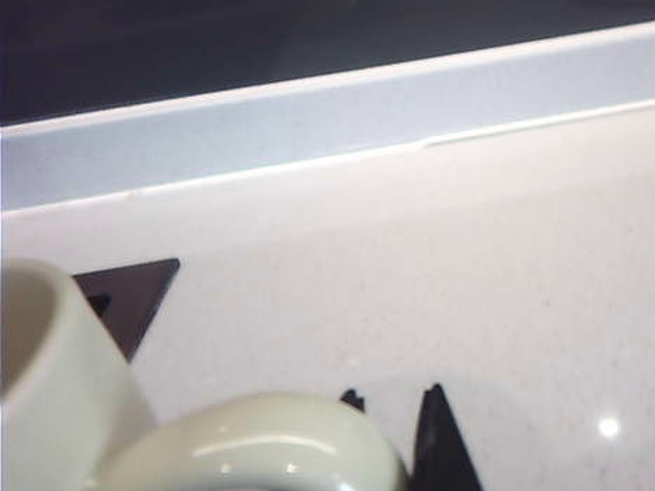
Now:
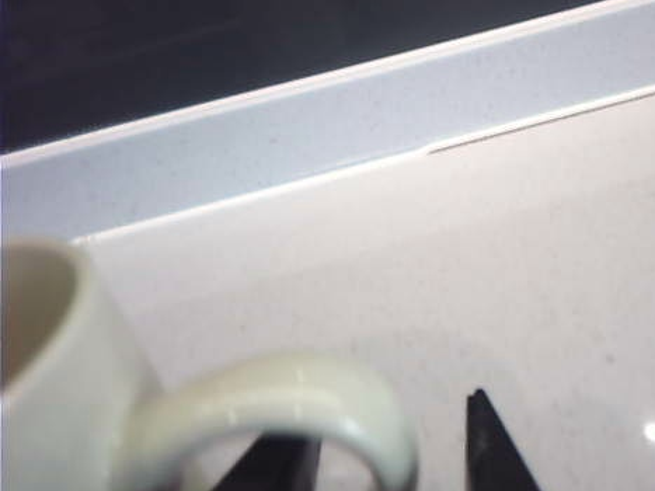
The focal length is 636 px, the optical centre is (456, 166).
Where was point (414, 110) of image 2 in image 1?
[414, 109]
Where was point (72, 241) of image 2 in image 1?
[120, 194]
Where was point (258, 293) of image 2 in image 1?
[283, 245]
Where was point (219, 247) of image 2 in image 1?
[247, 208]
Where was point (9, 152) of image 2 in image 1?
[71, 115]
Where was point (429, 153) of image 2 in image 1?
[424, 146]
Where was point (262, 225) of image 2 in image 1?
[283, 193]
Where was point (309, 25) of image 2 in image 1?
[333, 31]
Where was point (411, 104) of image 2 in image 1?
[412, 104]
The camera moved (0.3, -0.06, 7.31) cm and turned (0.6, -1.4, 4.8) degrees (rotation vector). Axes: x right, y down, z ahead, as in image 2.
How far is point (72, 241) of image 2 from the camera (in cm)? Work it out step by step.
Same point in image 1: (120, 194)
Lens distortion: small
Without the rotation = (120, 194) rotated by (-0.6, 1.4, -4.8) degrees = (143, 227)
Shift in x = 143 - 72 = 71 px
Pixels from centre = 143 - 456 = -313 px
Depth = (focal length * move right - pixels from centre * move ahead) / shift = (636 * 0.3 - (-313) * 7.31) / 71 = (190.8 - (-2288.03)) / 71 = 2478.83 / 71 = 34.9 cm
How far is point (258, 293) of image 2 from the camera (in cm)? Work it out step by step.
Same point in image 1: (283, 245)
Lens distortion: small
Without the rotation = (283, 245) rotated by (-0.6, 1.4, -4.8) degrees = (307, 265)
Shift in x = 307 - 258 = 49 px
Pixels from centre = 307 - 456 = -149 px
Depth = (focal length * move right - pixels from centre * move ahead) / shift = (636 * 0.3 - (-149) * 7.31) / 49 = (190.8 - (-1089.19)) / 49 = 1279.99 / 49 = 26.1 cm
